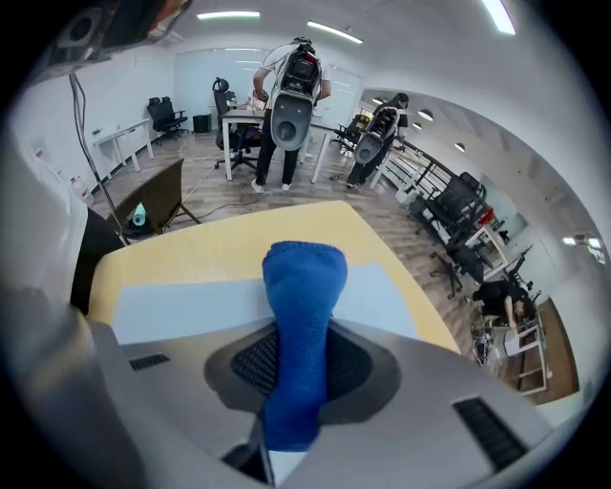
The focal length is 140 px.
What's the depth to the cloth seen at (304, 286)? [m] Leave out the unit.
0.081
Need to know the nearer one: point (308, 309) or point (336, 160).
point (308, 309)
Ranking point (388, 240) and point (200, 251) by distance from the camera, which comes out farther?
point (388, 240)
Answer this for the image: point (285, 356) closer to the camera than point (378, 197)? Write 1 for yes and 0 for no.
1
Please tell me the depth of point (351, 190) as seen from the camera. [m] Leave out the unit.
2.112
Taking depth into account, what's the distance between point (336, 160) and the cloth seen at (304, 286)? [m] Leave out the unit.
3.415
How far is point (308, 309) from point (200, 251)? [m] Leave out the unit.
0.219
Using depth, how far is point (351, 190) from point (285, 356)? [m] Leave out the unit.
2.339
